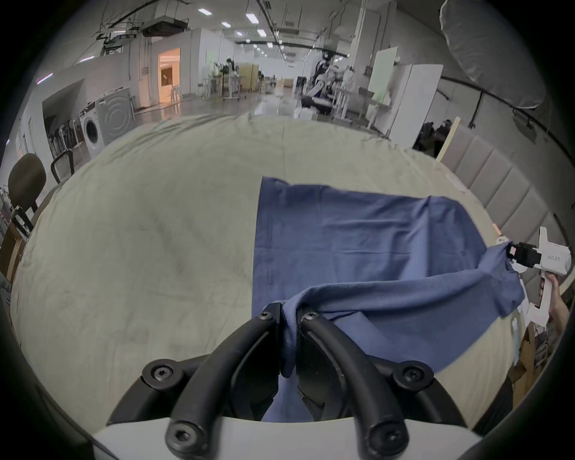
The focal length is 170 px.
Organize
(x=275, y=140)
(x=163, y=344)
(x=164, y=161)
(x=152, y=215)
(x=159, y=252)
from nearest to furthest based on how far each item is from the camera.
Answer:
1. (x=163, y=344)
2. (x=159, y=252)
3. (x=152, y=215)
4. (x=164, y=161)
5. (x=275, y=140)

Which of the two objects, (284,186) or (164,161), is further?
(164,161)

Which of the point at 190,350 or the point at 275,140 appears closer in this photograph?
the point at 190,350

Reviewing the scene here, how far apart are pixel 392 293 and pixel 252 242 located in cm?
16.3

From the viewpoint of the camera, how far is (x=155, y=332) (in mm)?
111

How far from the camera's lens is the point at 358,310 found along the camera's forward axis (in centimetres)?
13.6

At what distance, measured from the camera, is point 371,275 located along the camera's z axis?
0.182 meters

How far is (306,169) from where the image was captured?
13.36 inches

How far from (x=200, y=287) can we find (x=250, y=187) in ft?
0.576

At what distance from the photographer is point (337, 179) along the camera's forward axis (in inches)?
13.03

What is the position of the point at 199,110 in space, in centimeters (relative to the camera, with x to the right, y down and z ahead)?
(-199.7, -274.2, 290.9)

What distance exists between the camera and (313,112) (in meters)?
2.466

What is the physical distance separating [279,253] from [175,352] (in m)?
0.151

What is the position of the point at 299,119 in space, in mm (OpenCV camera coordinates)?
(54, -497, 660)

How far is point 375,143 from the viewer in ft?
1.997

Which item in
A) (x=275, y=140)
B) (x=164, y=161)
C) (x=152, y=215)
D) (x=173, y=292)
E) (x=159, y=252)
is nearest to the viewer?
(x=173, y=292)

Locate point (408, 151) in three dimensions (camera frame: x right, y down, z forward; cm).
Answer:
(65.2, -42.8, 70.3)

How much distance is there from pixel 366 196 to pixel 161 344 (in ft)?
1.173

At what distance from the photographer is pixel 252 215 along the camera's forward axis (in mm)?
228

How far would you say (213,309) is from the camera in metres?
0.141

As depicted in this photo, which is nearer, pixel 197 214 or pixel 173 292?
pixel 173 292

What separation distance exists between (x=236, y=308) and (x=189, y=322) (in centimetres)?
4.9

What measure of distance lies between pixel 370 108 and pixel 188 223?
15.846 feet
